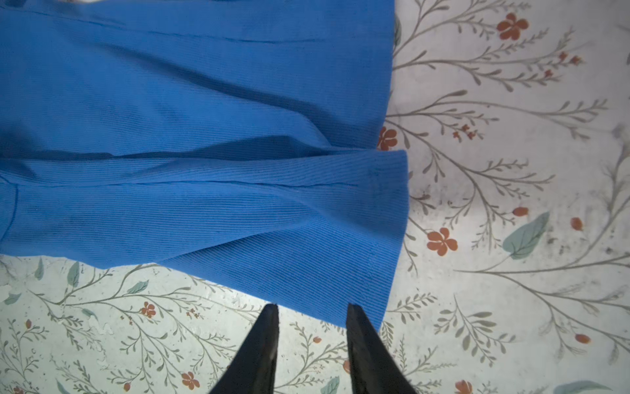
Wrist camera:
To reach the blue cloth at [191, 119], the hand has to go left.
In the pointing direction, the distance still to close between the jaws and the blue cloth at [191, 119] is 4.0 in.
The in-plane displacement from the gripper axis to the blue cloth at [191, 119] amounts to 3.3 in to the left and 2.4 in up.
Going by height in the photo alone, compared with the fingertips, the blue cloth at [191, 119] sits higher.
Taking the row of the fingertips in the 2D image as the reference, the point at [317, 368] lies below it.
